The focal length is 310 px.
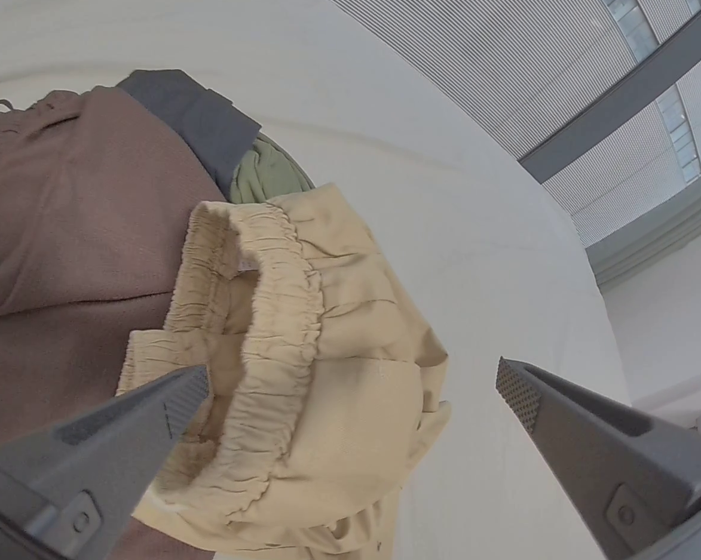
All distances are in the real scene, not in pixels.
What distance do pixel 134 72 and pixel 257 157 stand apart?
0.472 feet

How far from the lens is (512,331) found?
0.509 m

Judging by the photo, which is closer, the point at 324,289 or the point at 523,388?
the point at 523,388

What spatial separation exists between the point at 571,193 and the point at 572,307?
2.922ft

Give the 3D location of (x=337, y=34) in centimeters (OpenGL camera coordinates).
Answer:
(-3.0, 59.6, -60.6)

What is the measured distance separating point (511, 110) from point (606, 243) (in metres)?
1.002

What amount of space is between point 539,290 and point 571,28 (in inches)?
41.57

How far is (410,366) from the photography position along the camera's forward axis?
14.8 centimetres

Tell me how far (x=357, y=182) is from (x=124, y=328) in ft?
1.071

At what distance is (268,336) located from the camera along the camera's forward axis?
0.385 ft

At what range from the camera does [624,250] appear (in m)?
1.419

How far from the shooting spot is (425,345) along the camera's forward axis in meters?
0.252

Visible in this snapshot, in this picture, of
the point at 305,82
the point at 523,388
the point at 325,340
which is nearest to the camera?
the point at 523,388

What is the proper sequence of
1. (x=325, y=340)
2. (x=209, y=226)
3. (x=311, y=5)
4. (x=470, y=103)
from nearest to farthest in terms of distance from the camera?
(x=325, y=340) < (x=209, y=226) < (x=311, y=5) < (x=470, y=103)

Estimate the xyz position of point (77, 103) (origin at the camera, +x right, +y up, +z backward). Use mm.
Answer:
(-199, 116, -152)

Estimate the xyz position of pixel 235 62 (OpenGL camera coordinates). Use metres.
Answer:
(-0.161, 0.292, -0.342)

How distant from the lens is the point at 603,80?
0.918 meters

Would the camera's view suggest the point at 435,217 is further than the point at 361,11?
No

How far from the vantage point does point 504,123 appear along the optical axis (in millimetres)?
1178

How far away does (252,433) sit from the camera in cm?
10.8

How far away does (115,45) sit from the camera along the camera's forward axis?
0.229m

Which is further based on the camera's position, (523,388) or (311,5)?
(311,5)

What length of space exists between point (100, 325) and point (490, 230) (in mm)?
656
